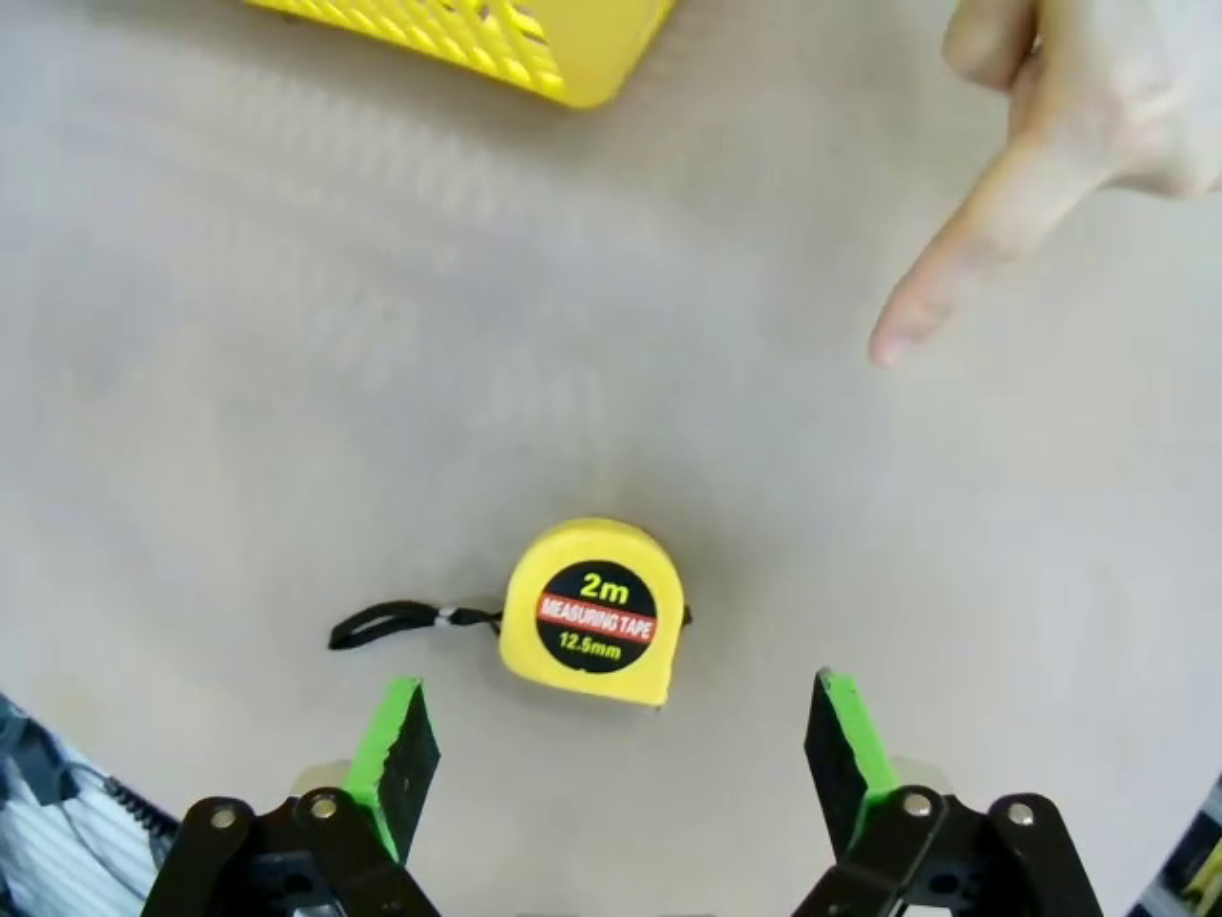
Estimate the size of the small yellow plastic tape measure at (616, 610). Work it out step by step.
Real size ≈ 5.7 cm
Edge pixels: (508, 590), (682, 622)
Size in pixels = √((682 - 508)² + (622 - 590)²) = 177 px
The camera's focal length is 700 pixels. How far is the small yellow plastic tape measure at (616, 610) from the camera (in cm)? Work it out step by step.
Distance from the camera = focal length · real size / size in pixels = 700 · 5.7 / 177 = 22.5 cm
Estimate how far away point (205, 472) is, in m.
0.234
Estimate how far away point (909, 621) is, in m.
0.244
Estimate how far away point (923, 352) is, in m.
0.230
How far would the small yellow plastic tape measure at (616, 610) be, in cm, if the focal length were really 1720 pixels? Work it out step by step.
Distance from the camera = focal length · real size / size in pixels = 1720 · 5.7 / 177 = 55.4 cm
